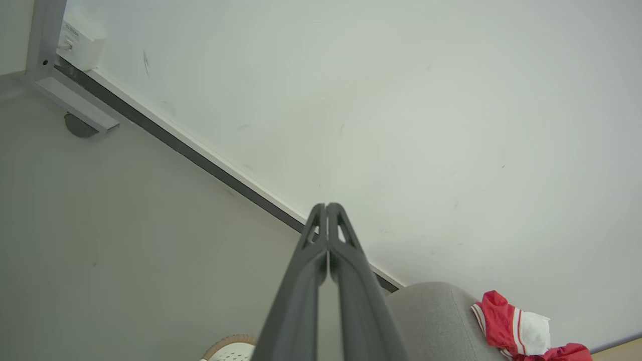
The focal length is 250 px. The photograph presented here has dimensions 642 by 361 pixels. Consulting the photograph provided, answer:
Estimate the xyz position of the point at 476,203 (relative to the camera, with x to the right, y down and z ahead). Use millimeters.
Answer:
(474, 37, 739)

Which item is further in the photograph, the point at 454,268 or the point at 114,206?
the point at 454,268

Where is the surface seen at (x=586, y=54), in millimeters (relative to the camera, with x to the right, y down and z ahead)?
(585, -305, 498)

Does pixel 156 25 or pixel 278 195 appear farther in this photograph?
pixel 278 195

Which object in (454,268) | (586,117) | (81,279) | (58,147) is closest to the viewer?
(81,279)

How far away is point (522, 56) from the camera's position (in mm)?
515

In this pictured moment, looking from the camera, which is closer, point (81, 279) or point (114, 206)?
point (81, 279)

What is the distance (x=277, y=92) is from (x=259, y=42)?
111mm

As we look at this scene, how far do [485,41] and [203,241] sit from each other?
0.79 m

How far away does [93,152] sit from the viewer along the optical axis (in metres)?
0.54

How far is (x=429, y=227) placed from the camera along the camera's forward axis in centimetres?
80.5

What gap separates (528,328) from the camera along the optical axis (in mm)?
489

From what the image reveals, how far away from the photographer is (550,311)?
1015 mm

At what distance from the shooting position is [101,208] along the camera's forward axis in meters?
0.48

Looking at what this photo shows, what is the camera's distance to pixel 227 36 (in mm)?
535

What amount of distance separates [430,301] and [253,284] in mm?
450

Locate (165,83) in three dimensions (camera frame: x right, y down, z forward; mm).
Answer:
(-396, -273, 601)

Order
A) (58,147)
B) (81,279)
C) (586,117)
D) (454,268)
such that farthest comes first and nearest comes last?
(454,268) → (586,117) → (58,147) → (81,279)

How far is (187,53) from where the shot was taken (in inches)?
22.03

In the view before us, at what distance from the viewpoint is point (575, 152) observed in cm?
62.2

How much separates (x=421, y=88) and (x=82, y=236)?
770mm

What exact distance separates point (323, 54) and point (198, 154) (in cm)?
44.2

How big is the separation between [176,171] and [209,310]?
386mm
